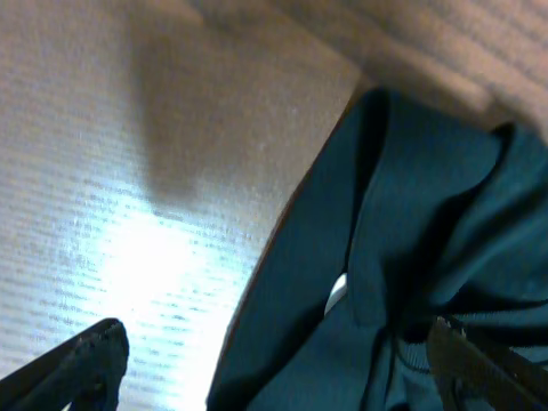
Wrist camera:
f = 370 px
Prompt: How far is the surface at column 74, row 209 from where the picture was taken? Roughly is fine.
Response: 0.15 metres.

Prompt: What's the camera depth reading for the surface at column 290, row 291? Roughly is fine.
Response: 0.18 metres.

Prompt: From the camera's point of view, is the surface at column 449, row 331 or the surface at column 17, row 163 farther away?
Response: The surface at column 17, row 163.

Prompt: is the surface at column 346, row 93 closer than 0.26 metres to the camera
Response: Yes.

